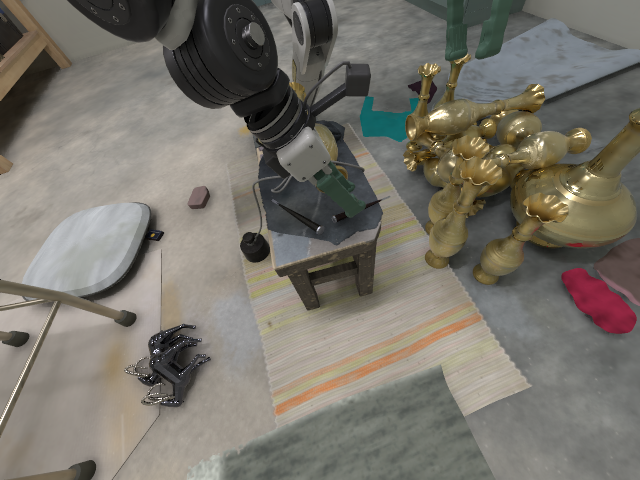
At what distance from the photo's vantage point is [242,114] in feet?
0.897

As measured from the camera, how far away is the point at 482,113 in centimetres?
77.0

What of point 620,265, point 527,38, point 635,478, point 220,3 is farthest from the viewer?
point 527,38

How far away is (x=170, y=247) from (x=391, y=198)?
0.765 metres

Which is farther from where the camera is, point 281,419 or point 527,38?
point 527,38

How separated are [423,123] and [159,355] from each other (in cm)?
93.2

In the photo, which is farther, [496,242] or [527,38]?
[527,38]

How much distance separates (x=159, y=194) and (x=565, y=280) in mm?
1345

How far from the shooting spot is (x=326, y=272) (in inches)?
22.29

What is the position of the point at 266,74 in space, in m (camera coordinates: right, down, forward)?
(-0.047, -0.144, 0.223)

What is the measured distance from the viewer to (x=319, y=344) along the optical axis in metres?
0.631

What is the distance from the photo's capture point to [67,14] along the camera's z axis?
75.39 inches

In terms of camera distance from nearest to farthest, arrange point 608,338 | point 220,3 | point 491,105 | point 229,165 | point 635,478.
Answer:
1. point 220,3
2. point 635,478
3. point 608,338
4. point 491,105
5. point 229,165

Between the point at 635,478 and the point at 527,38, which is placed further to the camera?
the point at 527,38

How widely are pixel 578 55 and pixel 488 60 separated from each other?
392 mm

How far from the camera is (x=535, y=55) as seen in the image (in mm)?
1200

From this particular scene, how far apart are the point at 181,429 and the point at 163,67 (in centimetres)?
215.6

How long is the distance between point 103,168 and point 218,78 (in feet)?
4.497

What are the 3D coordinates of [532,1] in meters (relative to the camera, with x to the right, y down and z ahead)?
(1.180, -1.324, 1.424)

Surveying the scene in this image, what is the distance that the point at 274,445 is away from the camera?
1.741 ft

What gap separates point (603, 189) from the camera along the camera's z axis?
1.766ft

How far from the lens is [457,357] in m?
0.575

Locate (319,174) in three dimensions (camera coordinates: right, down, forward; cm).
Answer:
(-0.1, -7.8, 30.5)
